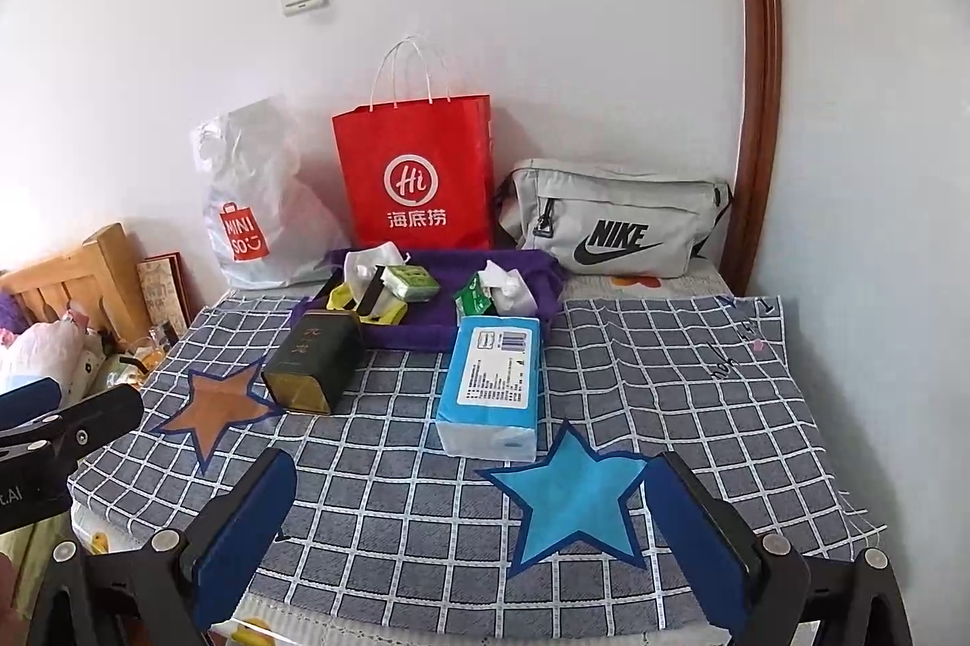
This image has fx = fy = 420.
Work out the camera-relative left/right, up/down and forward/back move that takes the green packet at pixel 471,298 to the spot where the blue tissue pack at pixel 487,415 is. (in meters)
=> 0.013 m to the right, then 0.118 m down, then 0.191 m back
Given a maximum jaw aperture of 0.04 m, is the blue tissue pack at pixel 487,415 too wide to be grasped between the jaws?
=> Yes
